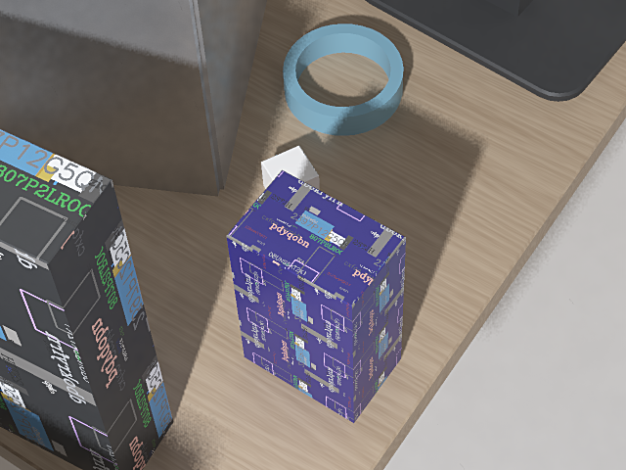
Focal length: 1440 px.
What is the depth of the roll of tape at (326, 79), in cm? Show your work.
Real size ≈ 9.4 cm
Edge pixels: (284, 79), (402, 79)
Apparent size = 402 − 284 = 118 px
Distance = focal length × real size / apparent size = 1440 × 9.4 / 118 = 114.7 cm
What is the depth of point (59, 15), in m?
0.964
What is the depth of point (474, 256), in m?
1.080
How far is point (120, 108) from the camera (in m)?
1.041
